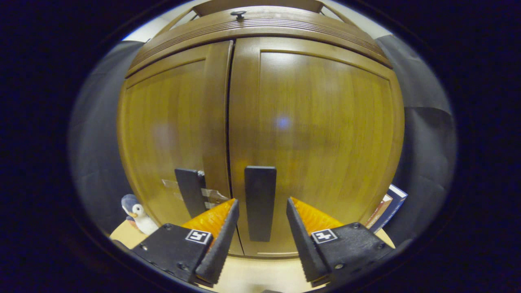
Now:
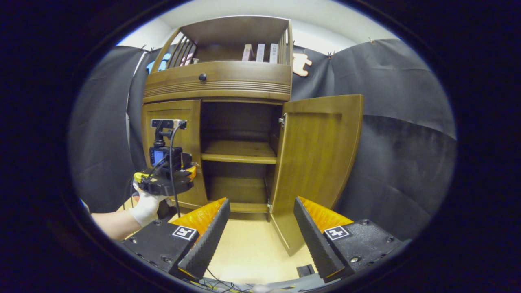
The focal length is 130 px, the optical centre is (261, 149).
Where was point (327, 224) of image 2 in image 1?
on the gripper
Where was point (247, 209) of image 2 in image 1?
hidden
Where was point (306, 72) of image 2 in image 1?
hidden
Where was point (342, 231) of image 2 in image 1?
on the gripper
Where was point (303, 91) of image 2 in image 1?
hidden
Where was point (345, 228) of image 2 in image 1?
on the gripper
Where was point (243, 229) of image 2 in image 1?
hidden
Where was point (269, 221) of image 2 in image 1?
hidden
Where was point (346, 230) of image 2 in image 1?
on the gripper
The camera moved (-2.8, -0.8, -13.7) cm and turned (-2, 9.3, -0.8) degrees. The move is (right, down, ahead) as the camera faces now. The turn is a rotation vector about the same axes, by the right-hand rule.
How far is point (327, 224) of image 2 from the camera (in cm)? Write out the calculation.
Match in image 1: it moves with the camera, so can't triangulate
Depth by eye: about 8.1 cm
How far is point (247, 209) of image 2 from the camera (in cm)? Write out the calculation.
Match in image 1: hidden, so can't triangulate
Depth by eye: about 58.3 cm
